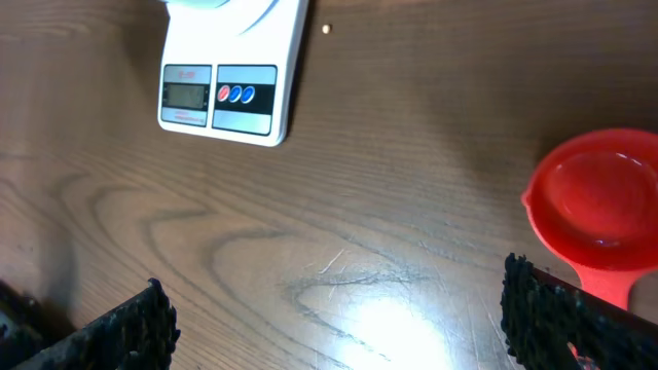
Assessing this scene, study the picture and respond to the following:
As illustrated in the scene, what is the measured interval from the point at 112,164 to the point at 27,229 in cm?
22.6

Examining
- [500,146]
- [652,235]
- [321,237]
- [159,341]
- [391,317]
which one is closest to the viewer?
[159,341]

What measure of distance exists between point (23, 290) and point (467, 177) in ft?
1.993

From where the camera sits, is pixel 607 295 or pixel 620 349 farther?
pixel 607 295

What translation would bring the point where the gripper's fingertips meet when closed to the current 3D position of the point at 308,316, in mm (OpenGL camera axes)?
(-12, -65, -155)

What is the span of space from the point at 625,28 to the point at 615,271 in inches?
5.01

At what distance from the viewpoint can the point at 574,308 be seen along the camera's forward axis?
0.068m

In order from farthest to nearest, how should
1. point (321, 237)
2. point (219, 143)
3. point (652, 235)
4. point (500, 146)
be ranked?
point (219, 143) > point (321, 237) > point (500, 146) > point (652, 235)

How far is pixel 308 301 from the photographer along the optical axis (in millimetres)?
251

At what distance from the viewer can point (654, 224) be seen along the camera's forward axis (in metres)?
0.156

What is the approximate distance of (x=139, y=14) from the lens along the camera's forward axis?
0.387m

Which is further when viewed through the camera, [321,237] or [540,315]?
[321,237]

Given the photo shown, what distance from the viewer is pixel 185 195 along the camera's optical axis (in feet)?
1.066

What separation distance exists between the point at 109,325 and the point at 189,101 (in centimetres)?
26.7

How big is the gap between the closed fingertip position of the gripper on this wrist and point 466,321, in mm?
142

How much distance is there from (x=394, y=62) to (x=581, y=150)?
0.126 metres

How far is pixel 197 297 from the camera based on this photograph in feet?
1.007

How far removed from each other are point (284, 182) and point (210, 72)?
120 mm

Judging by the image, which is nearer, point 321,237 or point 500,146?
point 500,146

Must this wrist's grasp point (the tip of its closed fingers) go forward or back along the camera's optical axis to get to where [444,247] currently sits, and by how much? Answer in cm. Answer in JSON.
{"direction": "forward", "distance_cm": 11.3}

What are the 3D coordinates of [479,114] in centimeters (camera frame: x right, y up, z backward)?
(9.5, 4.2, -20.4)

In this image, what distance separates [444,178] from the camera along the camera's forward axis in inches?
8.31

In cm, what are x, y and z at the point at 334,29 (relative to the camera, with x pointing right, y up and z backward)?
(0.7, 12.0, -25.8)

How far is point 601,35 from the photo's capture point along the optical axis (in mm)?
178

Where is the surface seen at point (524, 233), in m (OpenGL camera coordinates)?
(0.113, -0.029, -0.188)

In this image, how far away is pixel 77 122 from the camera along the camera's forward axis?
436 millimetres

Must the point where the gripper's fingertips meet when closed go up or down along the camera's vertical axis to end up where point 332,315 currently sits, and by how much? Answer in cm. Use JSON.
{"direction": "down", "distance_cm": 6.0}
